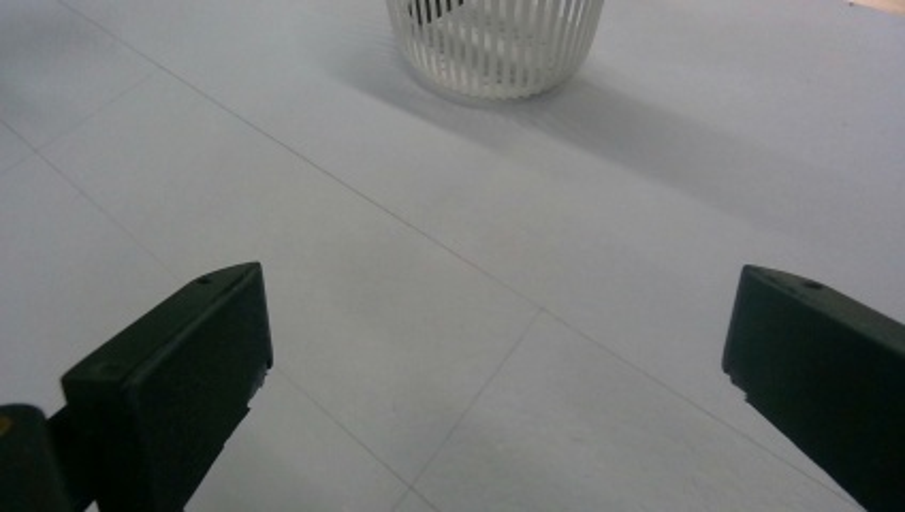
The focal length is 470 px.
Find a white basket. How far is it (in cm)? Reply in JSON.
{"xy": [491, 48], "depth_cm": 23.9}
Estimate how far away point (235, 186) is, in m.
0.258
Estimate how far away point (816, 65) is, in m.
0.275
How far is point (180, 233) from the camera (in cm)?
24.5
